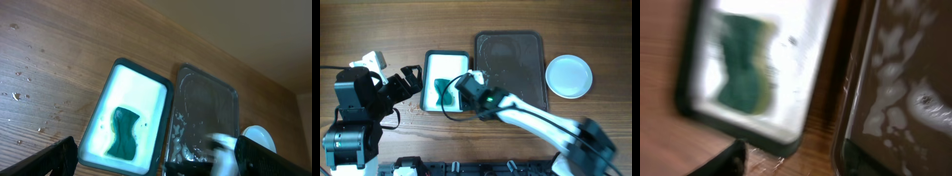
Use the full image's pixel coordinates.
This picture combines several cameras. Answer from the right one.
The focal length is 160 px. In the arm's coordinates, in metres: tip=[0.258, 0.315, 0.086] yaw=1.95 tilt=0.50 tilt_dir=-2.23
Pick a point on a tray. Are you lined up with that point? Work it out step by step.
Tray: at (913, 58)
Going straight down, the gripper lands at: (816, 116)
Error right in the image ≈ 0.097 m
Error up in the image ≈ 0.063 m
Image right, in the arm's axes = (cos(yaw), sin(yaw)) = (cos(1.95), sin(1.95)) = (-0.370, 0.929)
Image up, in the arm's axes = (-sin(yaw), cos(yaw)) = (-0.929, -0.370)
Move = error right × image right + error up × image up = 0.097 × (-0.370, 0.929) + 0.063 × (-0.929, -0.370) = (-0.094, 0.067) m
New position = tip + move = (0.258, 0.315) + (-0.094, 0.067) = (0.164, 0.382) m
Distance to move = √((-0.094)² + 0.067²) = 0.115 m
Lined up (within 0.02 m)? 0.115 ≥ 0.02, so no
